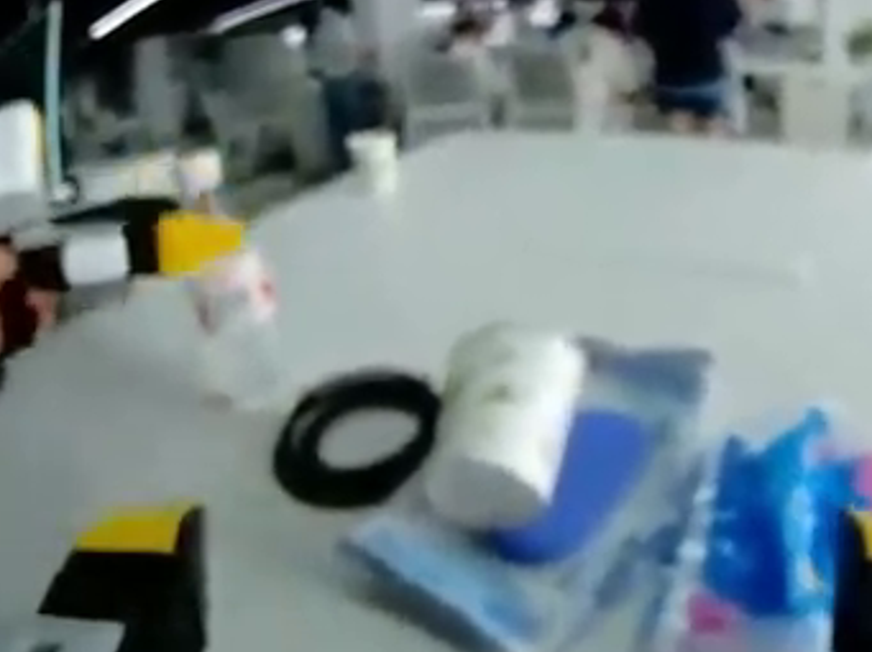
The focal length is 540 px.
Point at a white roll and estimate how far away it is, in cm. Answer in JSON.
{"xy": [512, 379], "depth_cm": 23.8}
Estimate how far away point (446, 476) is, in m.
0.22
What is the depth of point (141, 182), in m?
1.66
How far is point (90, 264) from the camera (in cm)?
21.6
